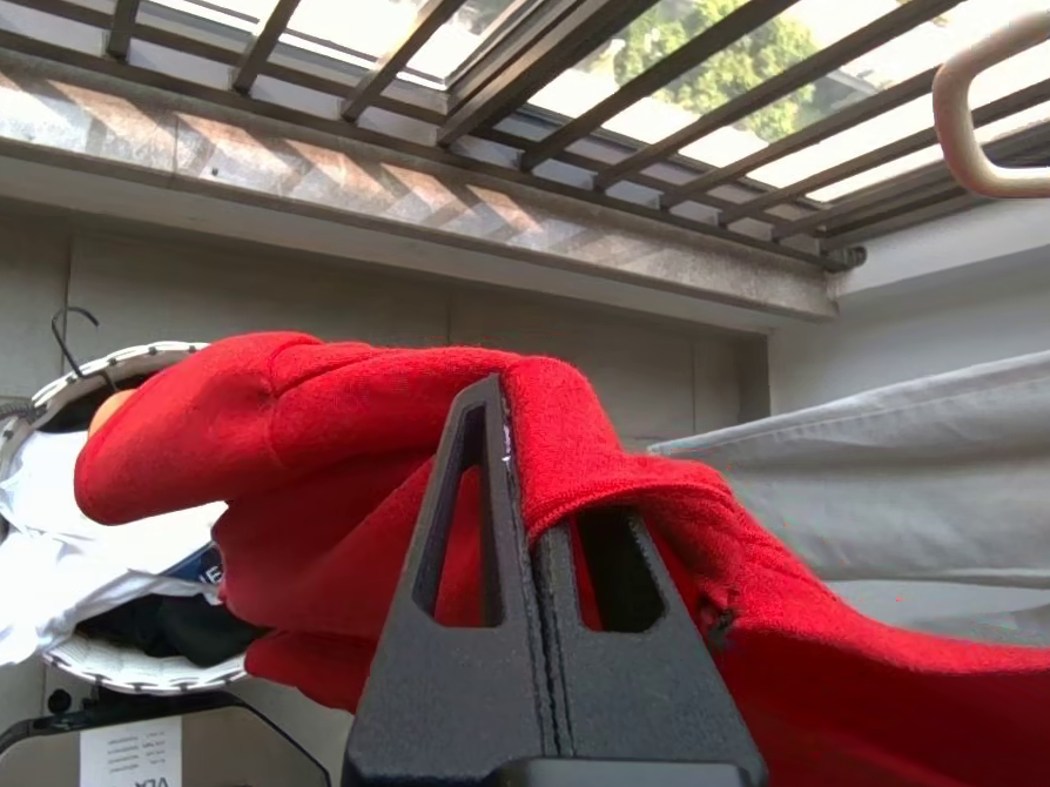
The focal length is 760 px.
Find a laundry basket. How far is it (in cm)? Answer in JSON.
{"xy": [102, 661], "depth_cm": 77.5}
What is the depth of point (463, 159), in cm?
103.1
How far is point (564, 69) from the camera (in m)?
0.825
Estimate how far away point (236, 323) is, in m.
1.197
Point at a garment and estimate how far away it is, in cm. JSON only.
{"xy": [72, 567], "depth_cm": 73.5}
